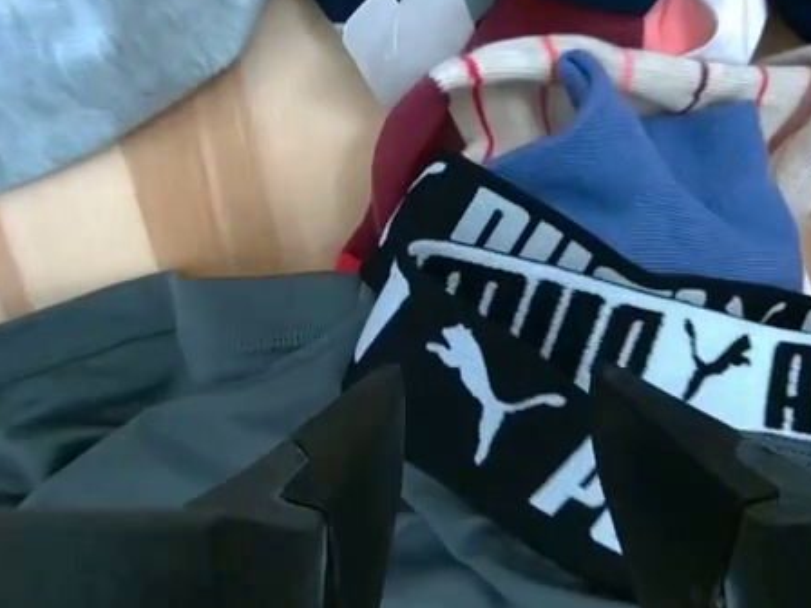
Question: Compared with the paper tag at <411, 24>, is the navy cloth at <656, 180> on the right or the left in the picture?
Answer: Right

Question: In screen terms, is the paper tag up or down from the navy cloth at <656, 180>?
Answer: Up

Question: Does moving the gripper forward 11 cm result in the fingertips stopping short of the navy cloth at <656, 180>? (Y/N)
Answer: N

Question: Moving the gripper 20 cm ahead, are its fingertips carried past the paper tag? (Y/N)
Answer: Y

